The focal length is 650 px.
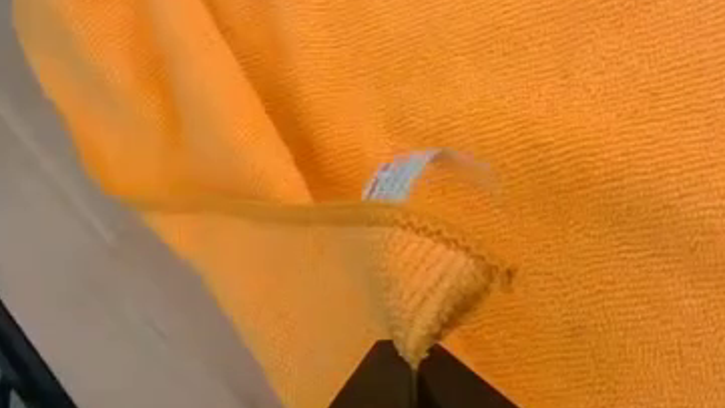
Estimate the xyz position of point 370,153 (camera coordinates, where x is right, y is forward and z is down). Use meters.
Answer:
(0.003, 0.212, -0.016)

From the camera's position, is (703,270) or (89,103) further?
(89,103)

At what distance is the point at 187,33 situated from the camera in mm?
224

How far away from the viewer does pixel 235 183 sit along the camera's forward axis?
0.205 metres

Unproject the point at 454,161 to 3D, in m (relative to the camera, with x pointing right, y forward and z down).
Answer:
(0.028, 0.199, -0.012)

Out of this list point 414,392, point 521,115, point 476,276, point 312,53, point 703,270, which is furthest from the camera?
point 312,53

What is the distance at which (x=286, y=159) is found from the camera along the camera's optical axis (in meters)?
0.206

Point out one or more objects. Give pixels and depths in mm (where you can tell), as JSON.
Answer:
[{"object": "towel", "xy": [426, 292], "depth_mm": 121}, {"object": "white tag", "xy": [410, 175]}]

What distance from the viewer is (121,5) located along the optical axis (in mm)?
231

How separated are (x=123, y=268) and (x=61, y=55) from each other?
3.14 inches

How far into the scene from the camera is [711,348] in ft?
0.538

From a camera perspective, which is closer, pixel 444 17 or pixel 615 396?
pixel 615 396

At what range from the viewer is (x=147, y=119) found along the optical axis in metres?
0.220

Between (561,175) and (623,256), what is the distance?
1.10 inches

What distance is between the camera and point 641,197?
0.175 metres

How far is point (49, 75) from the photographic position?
0.233 meters

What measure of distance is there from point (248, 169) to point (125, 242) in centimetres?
7.7
